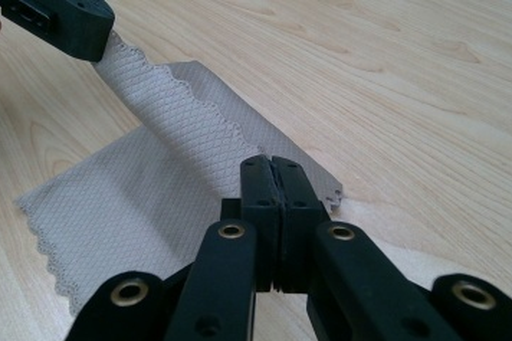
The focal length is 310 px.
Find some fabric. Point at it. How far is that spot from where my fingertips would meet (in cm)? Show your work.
Where the fingertips would meet: at (267, 196), depth ≈ 11.2 cm
Fabric: at (121, 213), depth ≈ 17.9 cm
Forward = object depth - fingertip depth = 17.9 - 11.2 = 6.7 cm
Right of the fingertips ≈ -7.8 cm
Down from the fingertips ≈ 1.5 cm
Distance = √(forward² + right² + down²) = √(6.7² + (-7.8)² + 1.5²) = 10.4 cm
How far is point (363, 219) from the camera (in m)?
0.171
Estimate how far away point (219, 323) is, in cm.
4.8
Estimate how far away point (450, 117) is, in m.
0.210
